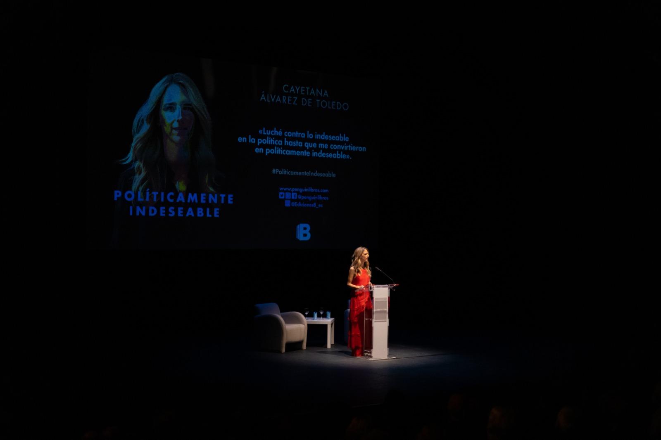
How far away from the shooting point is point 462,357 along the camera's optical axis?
24.5 feet

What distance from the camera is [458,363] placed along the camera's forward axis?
712 centimetres

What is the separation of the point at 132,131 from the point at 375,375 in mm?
3841

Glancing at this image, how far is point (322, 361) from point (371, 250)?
105 inches

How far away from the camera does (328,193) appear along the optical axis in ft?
29.8

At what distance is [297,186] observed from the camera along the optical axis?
8.88 metres

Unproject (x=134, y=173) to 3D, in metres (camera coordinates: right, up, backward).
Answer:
(-2.17, 0.51, -8.01)

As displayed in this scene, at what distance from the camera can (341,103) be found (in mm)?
9164

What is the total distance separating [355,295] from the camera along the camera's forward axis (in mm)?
7500

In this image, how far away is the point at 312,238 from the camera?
29.5 ft

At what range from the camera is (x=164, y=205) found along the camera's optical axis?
8.16 m

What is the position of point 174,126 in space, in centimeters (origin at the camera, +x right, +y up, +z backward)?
(-178, 107, -825)

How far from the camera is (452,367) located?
6828mm

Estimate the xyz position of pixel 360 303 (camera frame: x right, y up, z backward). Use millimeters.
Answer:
(304, -866, -7449)

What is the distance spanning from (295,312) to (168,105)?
2.74m
